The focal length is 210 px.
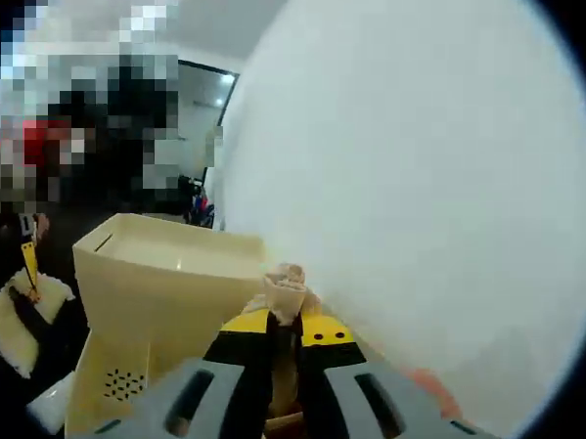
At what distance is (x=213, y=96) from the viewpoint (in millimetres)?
2143

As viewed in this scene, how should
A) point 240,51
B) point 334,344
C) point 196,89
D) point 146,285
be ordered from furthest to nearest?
point 196,89 → point 240,51 → point 146,285 → point 334,344

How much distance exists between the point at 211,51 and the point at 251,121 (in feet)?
7.351

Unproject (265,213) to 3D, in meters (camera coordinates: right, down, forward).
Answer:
(-0.047, -0.010, 0.356)

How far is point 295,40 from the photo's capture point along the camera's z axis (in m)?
0.468

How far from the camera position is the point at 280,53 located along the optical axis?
597 mm

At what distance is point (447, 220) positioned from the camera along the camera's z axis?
0.329 ft

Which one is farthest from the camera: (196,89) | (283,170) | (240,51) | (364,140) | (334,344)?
(196,89)

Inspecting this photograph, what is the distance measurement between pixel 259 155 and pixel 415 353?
0.469 meters

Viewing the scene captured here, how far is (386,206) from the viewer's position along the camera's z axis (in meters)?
0.146

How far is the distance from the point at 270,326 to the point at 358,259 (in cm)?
9.6

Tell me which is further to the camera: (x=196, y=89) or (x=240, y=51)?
(x=196, y=89)

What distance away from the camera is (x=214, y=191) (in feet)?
3.718

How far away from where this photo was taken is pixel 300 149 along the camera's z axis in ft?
0.948

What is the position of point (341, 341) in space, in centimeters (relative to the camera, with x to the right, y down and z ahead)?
(2.0, 5.0, 7.2)

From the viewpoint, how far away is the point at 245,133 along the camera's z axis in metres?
0.715

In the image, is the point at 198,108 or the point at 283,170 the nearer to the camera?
the point at 283,170

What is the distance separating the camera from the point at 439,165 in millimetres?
109

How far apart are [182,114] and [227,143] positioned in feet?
5.152

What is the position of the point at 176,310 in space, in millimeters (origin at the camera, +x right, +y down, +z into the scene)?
(-91, 73, 133)

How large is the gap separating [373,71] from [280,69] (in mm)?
469

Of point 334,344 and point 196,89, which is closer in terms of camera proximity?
point 334,344

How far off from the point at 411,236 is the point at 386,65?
178 mm
